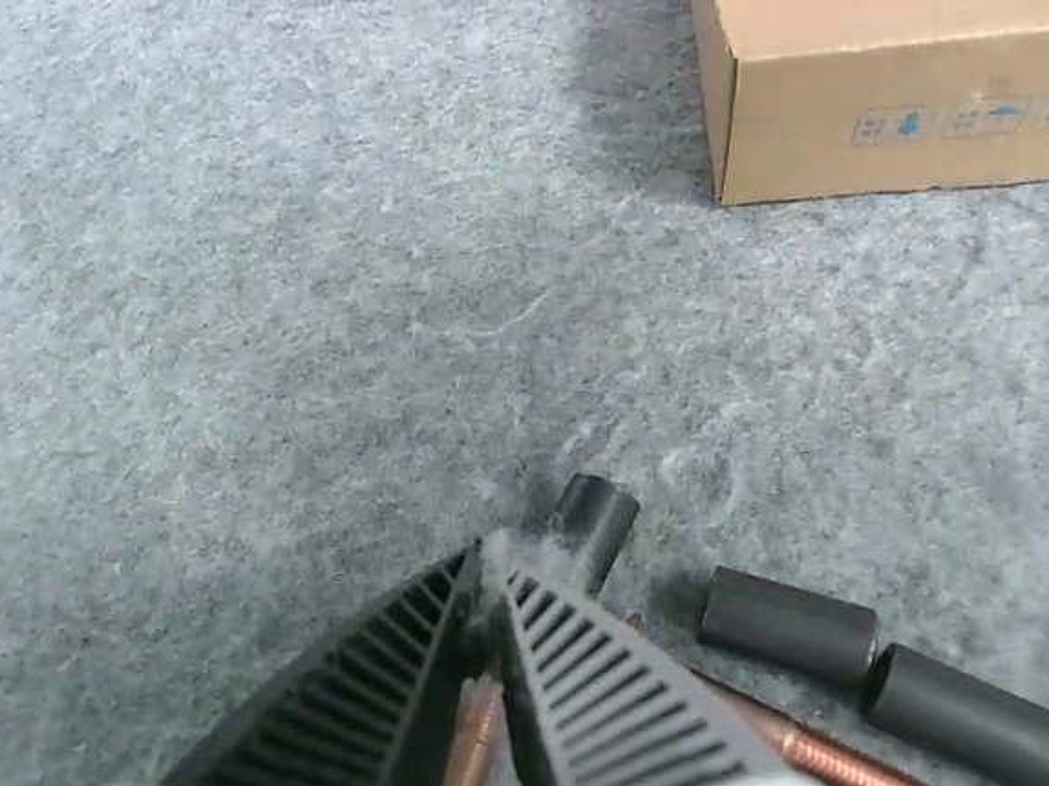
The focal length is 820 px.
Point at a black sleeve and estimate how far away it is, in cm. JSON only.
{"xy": [589, 523], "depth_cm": 18.5}
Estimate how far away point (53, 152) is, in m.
0.294
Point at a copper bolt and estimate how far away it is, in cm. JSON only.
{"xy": [470, 733], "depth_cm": 17.4}
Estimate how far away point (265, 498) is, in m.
0.215
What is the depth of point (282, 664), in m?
0.193
